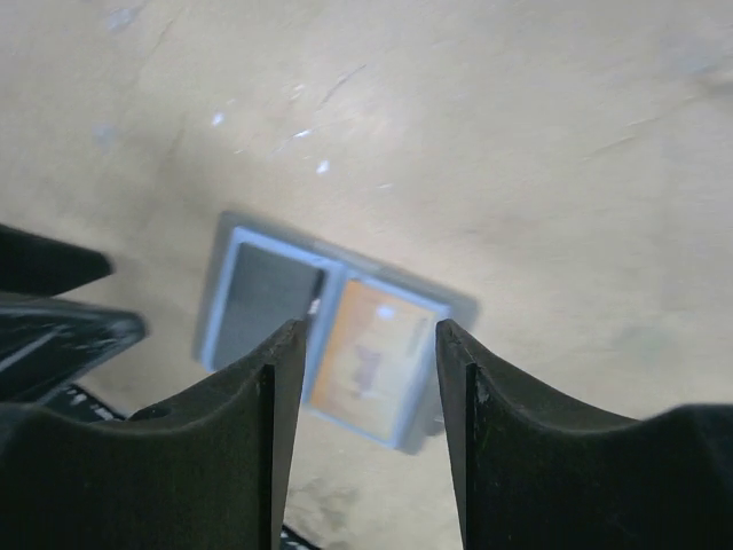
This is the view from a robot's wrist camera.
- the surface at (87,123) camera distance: 11.2 inches
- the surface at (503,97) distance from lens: 8.8 inches
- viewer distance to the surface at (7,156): 12.1 inches
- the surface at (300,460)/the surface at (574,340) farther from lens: the surface at (300,460)
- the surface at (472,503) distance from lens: 3.8 inches
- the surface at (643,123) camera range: 8.3 inches
